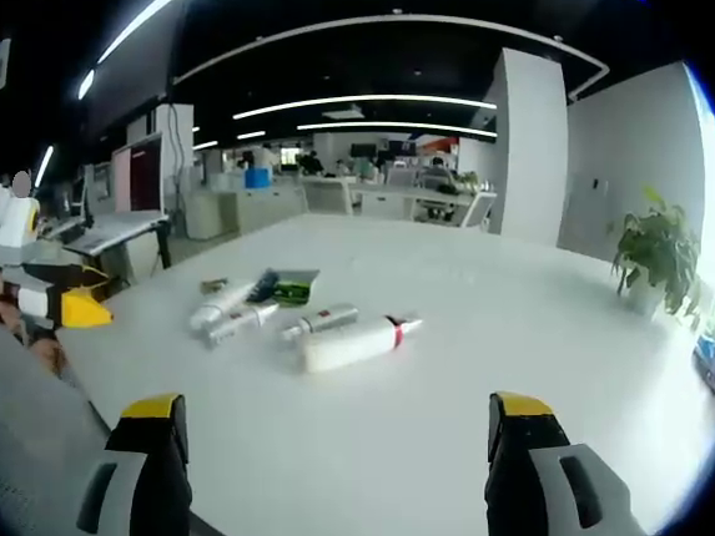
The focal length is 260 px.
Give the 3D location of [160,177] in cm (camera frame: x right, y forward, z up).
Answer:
(-51.3, 52.5, 25.0)

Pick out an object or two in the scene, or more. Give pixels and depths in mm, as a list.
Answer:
- tube (220, 308): 367 mm
- slimmer bottle (321, 319): 355 mm
- large white bottle (352, 344): 303 mm

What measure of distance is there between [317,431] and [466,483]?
14.9 centimetres

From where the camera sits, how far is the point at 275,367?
295mm

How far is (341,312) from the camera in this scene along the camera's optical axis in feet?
1.235

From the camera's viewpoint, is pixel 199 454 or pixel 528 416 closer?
pixel 528 416

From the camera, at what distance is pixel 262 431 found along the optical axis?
0.206 meters

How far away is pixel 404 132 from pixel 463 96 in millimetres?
1621

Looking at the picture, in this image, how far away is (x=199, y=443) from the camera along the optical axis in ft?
0.579

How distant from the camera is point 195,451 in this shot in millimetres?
166

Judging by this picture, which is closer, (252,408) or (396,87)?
(252,408)

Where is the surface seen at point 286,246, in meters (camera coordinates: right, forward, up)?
(-0.210, 0.763, 0.066)

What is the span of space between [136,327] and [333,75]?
460.8 cm

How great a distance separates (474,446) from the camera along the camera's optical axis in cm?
19.3

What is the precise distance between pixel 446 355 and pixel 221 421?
284mm

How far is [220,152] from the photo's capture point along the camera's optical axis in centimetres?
457.4

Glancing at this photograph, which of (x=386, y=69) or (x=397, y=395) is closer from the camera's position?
(x=397, y=395)

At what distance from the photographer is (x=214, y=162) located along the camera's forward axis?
178.56 inches
